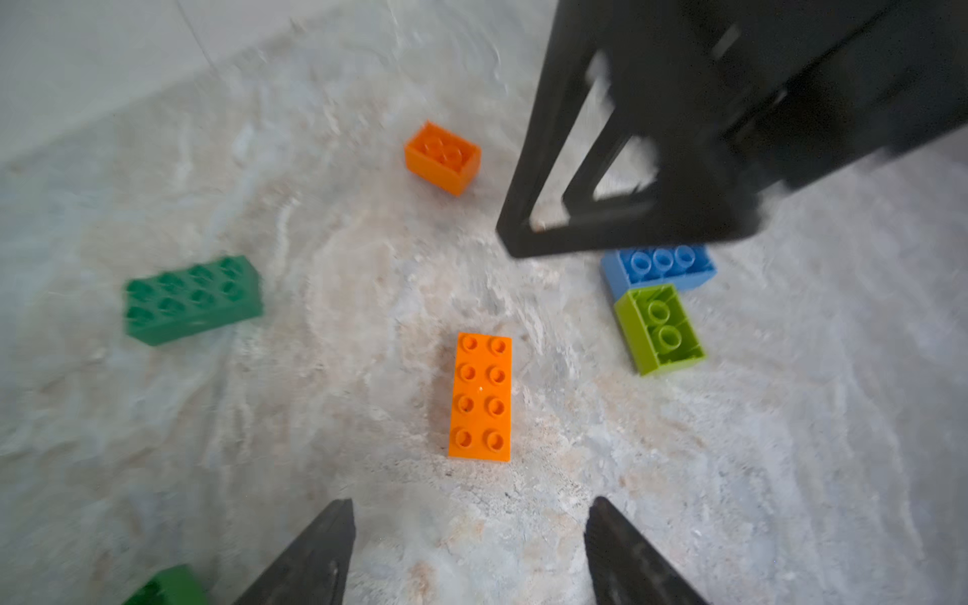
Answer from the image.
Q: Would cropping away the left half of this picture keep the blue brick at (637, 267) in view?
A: Yes
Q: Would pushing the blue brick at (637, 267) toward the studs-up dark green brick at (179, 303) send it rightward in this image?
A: No
